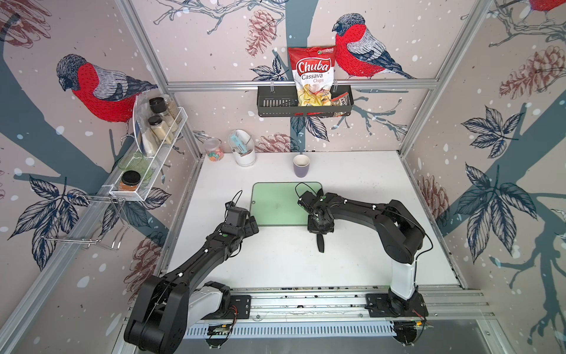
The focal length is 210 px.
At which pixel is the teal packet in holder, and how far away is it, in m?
(241, 146), 1.061 m
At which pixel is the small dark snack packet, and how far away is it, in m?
(344, 99), 0.876 m
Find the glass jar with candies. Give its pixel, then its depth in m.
(214, 148), 1.148 m
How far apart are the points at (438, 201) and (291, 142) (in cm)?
77.8
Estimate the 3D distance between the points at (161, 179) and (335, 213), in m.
0.78
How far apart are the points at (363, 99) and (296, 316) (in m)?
0.97
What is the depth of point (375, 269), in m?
0.84
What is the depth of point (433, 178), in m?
1.02
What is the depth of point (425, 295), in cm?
77.9
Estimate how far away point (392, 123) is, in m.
1.17
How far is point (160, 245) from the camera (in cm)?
92.4
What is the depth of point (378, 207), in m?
0.55
